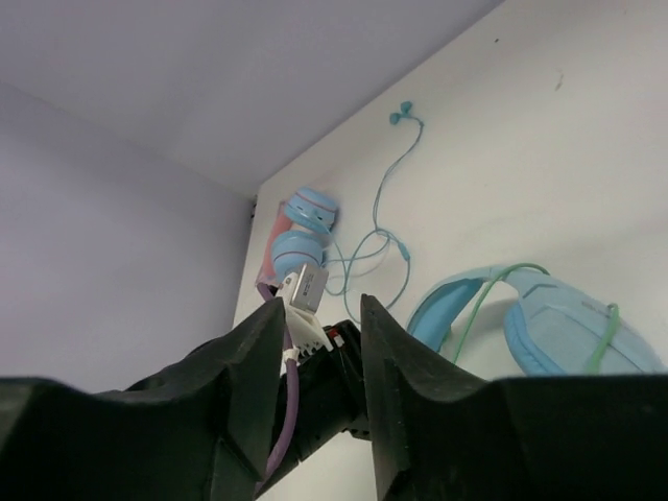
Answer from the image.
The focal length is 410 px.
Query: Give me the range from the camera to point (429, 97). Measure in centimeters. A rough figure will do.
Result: 59
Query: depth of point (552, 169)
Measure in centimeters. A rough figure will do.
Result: 40
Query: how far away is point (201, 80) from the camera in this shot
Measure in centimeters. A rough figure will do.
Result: 70
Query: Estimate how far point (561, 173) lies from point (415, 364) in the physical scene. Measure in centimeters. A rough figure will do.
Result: 38
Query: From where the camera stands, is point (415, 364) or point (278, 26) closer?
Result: point (415, 364)
